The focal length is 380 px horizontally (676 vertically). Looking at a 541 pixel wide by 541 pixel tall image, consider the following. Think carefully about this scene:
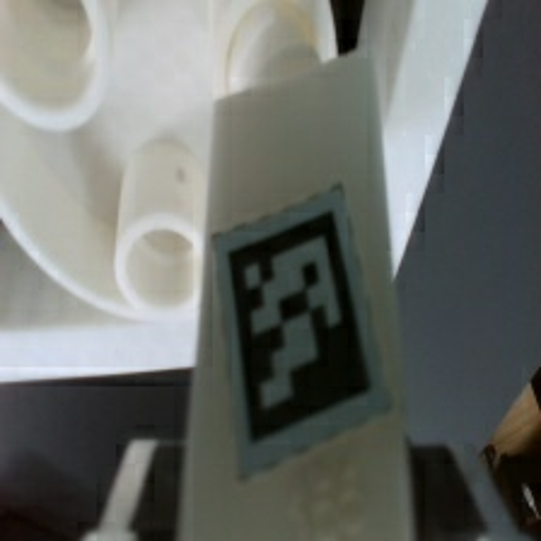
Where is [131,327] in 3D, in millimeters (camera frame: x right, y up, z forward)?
(-54, -13, 145)

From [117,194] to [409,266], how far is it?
14.4 centimetres

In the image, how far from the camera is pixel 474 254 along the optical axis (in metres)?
0.20

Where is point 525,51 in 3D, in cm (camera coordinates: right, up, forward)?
(9.7, 4.7, 14.7)

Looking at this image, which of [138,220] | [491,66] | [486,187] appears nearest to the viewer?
[138,220]

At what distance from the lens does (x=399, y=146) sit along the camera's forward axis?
0.12 meters

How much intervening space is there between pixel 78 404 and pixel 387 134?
0.638ft

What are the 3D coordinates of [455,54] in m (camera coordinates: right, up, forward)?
(0.050, 0.033, 0.106)

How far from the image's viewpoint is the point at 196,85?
12.4 cm

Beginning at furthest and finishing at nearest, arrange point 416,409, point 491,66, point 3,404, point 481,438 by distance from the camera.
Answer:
1. point 481,438
2. point 416,409
3. point 3,404
4. point 491,66

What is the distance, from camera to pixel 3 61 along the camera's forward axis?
0.10 m

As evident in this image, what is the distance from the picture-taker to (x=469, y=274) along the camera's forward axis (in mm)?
211

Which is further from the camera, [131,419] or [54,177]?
[131,419]

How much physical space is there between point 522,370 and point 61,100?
0.30 meters

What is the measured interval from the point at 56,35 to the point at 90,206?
4.0cm

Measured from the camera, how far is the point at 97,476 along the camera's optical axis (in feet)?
0.88

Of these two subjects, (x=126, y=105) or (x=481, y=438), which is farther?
(x=481, y=438)

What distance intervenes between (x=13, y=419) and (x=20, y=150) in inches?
5.51

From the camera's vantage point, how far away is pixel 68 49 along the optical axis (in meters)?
0.11

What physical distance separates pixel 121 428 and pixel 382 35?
20.6cm

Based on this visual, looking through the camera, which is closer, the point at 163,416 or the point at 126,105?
the point at 126,105

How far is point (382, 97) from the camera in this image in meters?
0.11

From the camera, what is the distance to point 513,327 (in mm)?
244
